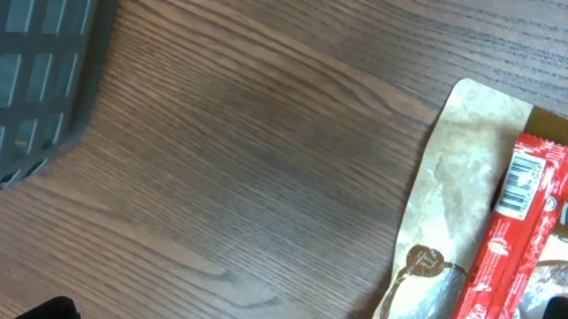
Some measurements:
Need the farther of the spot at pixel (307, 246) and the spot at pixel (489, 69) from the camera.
The spot at pixel (307, 246).
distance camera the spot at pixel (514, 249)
22.2 cm.
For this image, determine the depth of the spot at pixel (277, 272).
30.0 cm.
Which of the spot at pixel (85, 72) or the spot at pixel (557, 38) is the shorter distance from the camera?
The spot at pixel (557, 38).
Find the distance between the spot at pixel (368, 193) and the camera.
27.3 cm.
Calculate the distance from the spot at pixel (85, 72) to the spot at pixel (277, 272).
17.9 cm.
